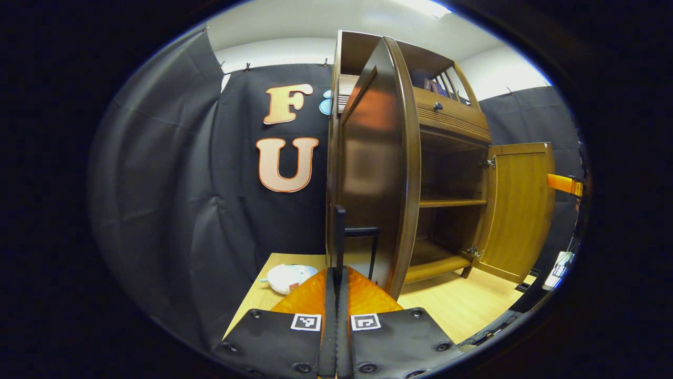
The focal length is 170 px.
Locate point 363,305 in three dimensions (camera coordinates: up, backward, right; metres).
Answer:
(-0.077, -0.079, 0.017)

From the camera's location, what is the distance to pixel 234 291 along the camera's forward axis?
71.8cm

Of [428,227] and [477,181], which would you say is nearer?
[477,181]

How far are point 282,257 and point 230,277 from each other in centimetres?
38.4

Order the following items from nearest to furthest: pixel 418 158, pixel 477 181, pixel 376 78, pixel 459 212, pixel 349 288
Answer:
1. pixel 349 288
2. pixel 418 158
3. pixel 376 78
4. pixel 477 181
5. pixel 459 212

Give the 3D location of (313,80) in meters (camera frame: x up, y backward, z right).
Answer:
(0.814, -0.853, -0.142)

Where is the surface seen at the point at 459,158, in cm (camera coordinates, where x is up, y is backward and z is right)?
(16.7, -58.7, 54.8)

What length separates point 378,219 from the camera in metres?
0.188

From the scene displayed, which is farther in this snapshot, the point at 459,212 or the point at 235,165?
the point at 235,165

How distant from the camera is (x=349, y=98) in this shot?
289mm

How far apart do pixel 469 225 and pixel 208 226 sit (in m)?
1.209

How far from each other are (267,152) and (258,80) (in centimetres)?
63.2

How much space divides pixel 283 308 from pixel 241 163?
94.0 cm

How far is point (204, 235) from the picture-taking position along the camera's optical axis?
0.633 meters

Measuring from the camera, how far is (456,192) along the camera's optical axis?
0.618 metres

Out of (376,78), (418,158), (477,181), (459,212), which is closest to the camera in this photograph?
(418,158)

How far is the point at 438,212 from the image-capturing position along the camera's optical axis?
0.751 metres

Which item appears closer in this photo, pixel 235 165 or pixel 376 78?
pixel 376 78

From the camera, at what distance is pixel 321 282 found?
0.359 ft

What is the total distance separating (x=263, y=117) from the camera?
2.667 ft

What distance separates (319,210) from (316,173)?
22.5 centimetres

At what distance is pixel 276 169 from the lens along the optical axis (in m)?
0.841

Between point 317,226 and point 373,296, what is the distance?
2.790ft
